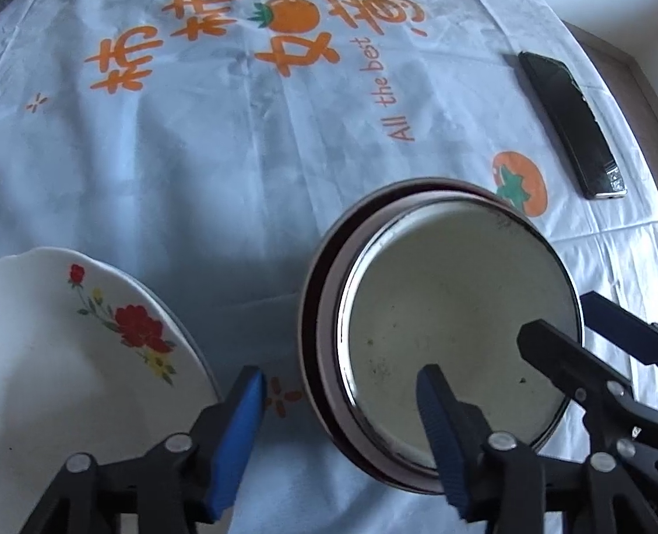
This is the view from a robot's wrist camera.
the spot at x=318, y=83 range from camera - 8.6 inches
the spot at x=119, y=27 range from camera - 8.2 inches
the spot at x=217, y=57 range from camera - 8.3 inches
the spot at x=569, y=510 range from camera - 2.2 inches
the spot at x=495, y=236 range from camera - 5.4 inches
